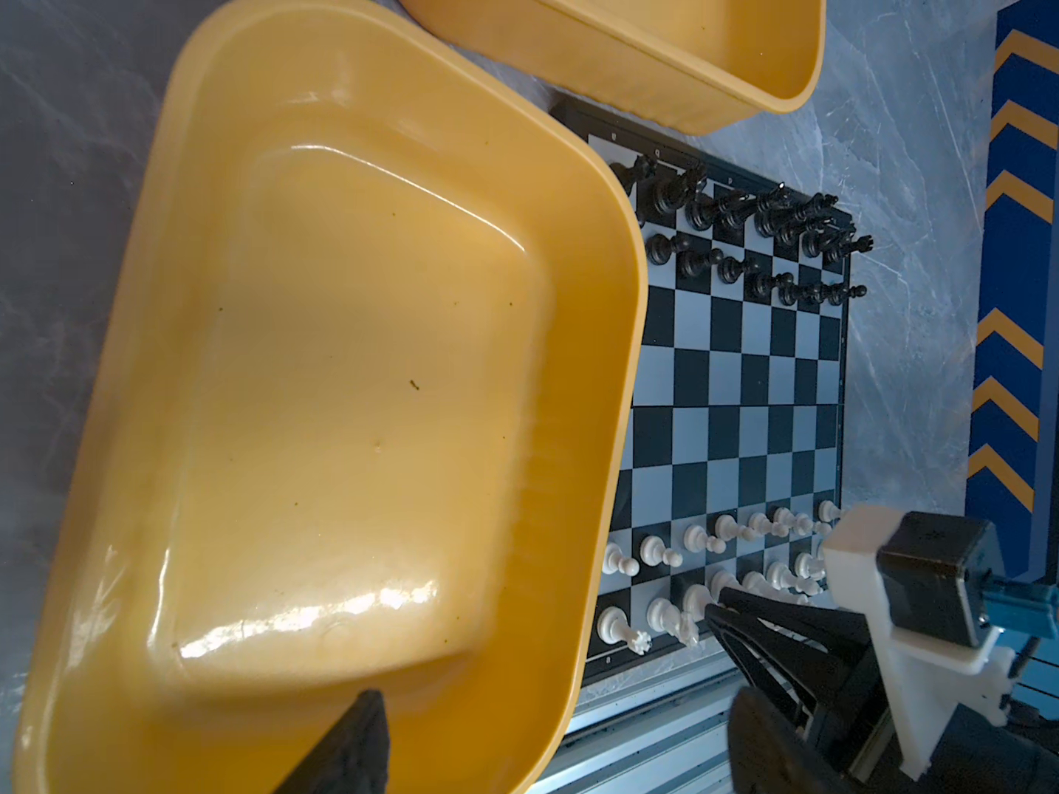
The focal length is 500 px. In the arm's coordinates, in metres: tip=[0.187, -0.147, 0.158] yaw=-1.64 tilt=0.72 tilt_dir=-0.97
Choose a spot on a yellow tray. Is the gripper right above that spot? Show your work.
Yellow tray: at (340, 503)
Where the gripper would land: (364, 547)
Offset right in the image ≈ -0.009 m
Offset up in the image ≈ 0.018 m
Image right, in the arm's axes = (cos(yaw), sin(yaw)) = (cos(-1.64), sin(-1.64)) = (-0.069, -0.998)
Image up, in the arm's axes = (-sin(yaw), cos(yaw)) = (0.998, -0.069)
Move = offset right × image right + offset up × image up = -0.009 × (-0.069, -0.998) + 0.018 × (0.998, -0.069) = (0.019, 0.008) m
Goal = tip + move = (0.187, -0.147) + (0.019, 0.008) = (0.206, -0.139) m
Length of the move = √(0.019² + 0.008²) = 0.021 m
Lined up (within 0.02 m)? 0.021 ≥ 0.02, so no
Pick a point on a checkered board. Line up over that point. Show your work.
Checkered board: at (738, 389)
Where the gripper would land: (364, 547)
Offset right in the image ≈ 0.234 m
Offset up in the image ≈ 0.066 m
Image right, in the arm's axes = (cos(yaw), sin(yaw)) = (cos(-1.64), sin(-1.64)) = (-0.069, -0.998)
Image up, in the arm's axes = (-sin(yaw), cos(yaw)) = (0.998, -0.069)
Move = offset right × image right + offset up × image up = 0.234 × (-0.069, -0.998) + 0.066 × (0.998, -0.069) = (0.050, -0.238) m
Goal = tip + move = (0.187, -0.147) + (0.050, -0.238) = (0.237, -0.385) m
Length of the move = √(0.050² + (-0.238)²) = 0.243 m
Lined up before the move (within 0.02 m)? 0.243 ≥ 0.02, so no
